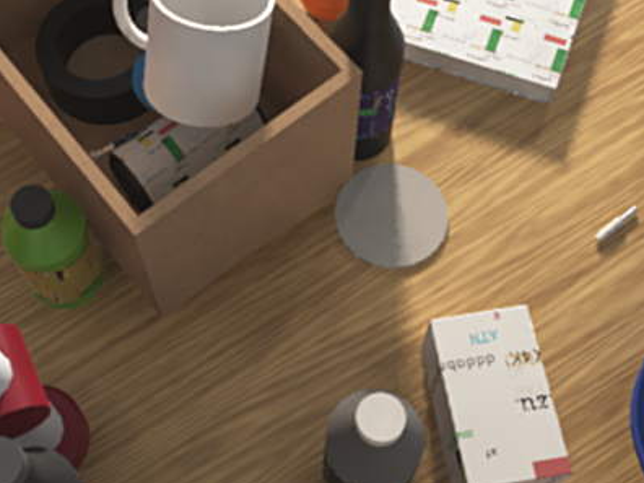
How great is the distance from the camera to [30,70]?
991mm

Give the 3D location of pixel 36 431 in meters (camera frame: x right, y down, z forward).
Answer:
(-0.197, 0.131, 0.775)

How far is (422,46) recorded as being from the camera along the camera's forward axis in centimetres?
97.8

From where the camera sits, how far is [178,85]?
2.610 feet

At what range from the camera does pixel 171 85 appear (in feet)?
2.620

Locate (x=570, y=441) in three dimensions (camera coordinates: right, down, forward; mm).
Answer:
(188, 151, 876)

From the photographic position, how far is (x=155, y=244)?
0.785 metres

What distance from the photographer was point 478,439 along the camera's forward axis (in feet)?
2.638

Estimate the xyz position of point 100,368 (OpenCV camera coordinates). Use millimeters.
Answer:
(-175, 100, 890)

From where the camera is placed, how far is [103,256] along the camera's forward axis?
92.7cm

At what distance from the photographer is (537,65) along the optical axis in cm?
97.2

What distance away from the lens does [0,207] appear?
94.2 centimetres
